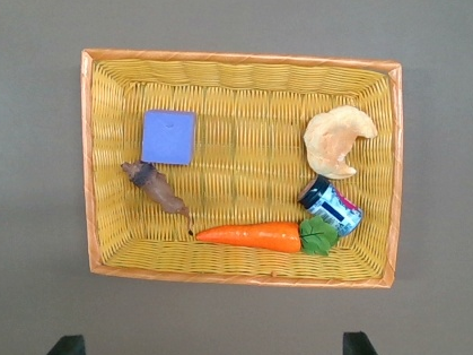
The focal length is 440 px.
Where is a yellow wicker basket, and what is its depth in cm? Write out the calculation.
Pixel: (254, 104)
Edge pixels: (84, 163), (401, 175)
Size in the image = √((401 − 84)² + (175 − 163)²) = 317 px
Real size ≈ 39.3 cm
Distance from the camera = focal length × real size / size in the image = 440 × 39.3 / 317 = 54.5 cm
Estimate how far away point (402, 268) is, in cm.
61.4
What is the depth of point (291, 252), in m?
0.59
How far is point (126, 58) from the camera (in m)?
0.52
